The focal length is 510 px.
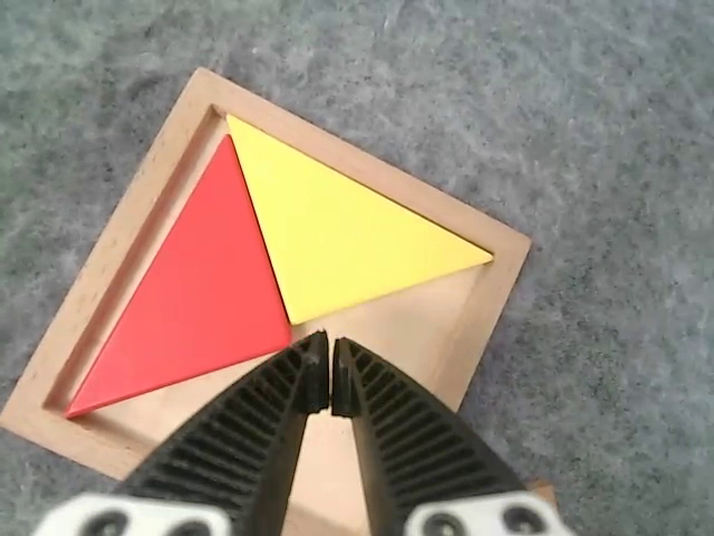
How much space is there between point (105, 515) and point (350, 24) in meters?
0.16

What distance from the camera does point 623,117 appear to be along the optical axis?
18.0cm

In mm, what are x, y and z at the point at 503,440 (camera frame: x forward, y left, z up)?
(168, -50, -59)

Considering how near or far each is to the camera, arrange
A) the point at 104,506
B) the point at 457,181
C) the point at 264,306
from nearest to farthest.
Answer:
1. the point at 104,506
2. the point at 264,306
3. the point at 457,181

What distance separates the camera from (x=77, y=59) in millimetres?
163

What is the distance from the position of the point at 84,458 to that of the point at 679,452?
19.1 centimetres

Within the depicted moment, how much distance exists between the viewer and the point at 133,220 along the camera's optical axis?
15.3cm

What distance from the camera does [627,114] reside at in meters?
0.18

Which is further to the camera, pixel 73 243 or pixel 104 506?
pixel 73 243

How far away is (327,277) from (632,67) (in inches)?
5.27

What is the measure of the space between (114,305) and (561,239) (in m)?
0.15

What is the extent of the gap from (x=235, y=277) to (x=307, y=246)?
0.02 m

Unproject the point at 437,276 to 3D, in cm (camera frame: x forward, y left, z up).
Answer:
(16.1, -2.7, -0.5)

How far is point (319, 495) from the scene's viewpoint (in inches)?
6.22

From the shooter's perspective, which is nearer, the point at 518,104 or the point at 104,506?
the point at 104,506

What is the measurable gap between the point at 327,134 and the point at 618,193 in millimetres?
104

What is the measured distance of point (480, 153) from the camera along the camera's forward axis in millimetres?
174

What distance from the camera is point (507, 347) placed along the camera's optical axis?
17.1 cm

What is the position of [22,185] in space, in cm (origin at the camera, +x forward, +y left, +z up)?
(15.7, 10.2, 2.4)

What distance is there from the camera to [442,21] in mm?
176

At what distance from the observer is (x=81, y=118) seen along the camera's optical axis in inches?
6.34

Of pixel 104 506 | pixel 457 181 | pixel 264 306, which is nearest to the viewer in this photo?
pixel 104 506

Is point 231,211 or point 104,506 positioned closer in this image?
point 104,506
